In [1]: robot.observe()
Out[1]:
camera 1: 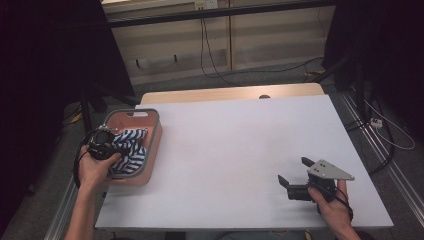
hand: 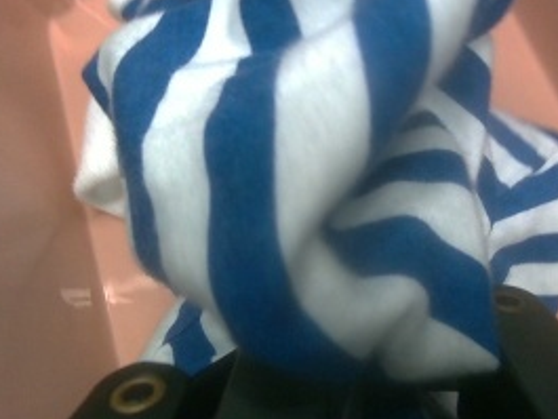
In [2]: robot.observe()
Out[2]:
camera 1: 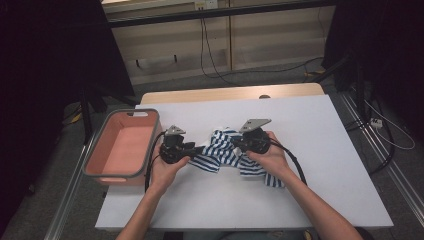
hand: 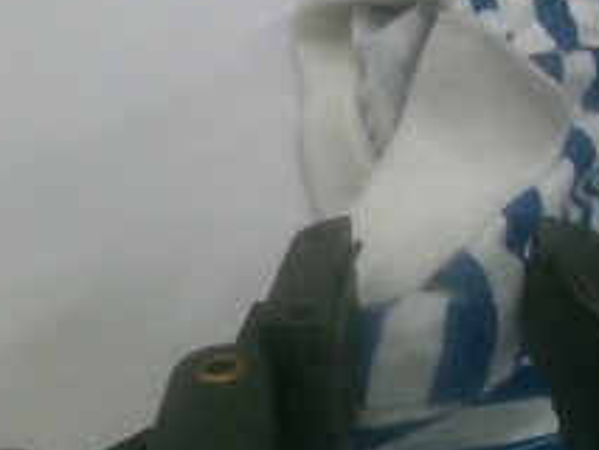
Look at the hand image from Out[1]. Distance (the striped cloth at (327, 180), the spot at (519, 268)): 8.9 centimetres
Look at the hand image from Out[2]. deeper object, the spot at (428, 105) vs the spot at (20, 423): The spot at (20, 423)
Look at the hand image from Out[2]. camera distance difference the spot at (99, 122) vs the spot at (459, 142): 8.2 centimetres
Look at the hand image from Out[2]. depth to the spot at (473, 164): 10.2 centimetres
